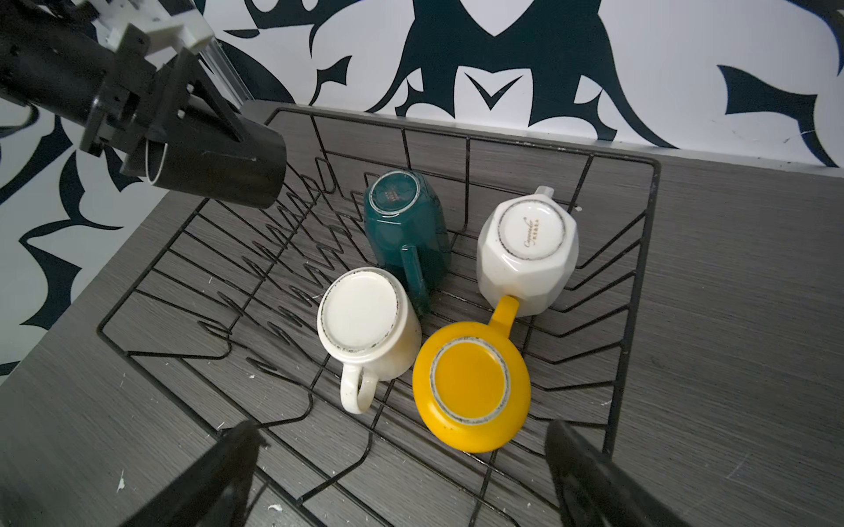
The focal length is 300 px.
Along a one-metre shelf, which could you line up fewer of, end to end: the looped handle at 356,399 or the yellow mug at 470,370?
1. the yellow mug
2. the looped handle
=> 1
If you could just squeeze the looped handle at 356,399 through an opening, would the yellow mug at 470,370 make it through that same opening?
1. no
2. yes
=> 1
